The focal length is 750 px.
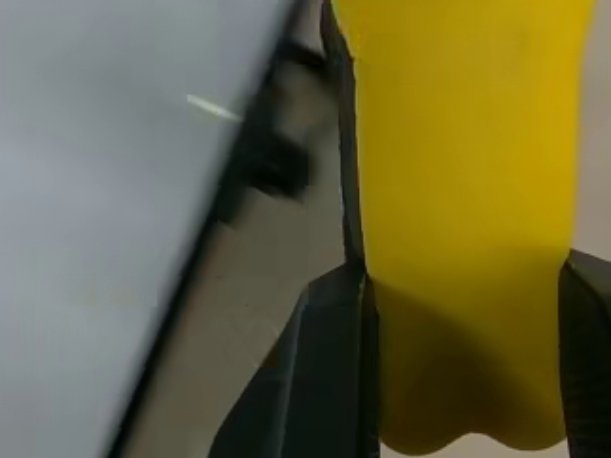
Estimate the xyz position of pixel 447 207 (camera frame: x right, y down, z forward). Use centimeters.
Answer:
(1.7, -0.3, 8.9)

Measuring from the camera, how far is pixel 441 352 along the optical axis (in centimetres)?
9.1

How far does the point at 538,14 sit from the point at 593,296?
0.035 m

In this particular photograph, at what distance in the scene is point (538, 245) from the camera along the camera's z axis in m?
0.090

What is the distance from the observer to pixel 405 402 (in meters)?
0.091

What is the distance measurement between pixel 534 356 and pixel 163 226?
10.7cm

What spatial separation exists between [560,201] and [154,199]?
4.33 inches

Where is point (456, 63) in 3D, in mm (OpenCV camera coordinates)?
(18, -20, 89)

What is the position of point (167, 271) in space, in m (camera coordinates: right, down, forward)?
(-0.032, 0.010, 0.181)

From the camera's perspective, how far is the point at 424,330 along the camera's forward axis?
0.091 metres

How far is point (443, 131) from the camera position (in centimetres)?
8.9

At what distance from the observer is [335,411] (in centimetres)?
6.7

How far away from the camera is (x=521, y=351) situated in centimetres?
9.2

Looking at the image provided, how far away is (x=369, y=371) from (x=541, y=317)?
26mm

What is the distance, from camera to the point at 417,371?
91 mm

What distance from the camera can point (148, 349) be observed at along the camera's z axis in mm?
186
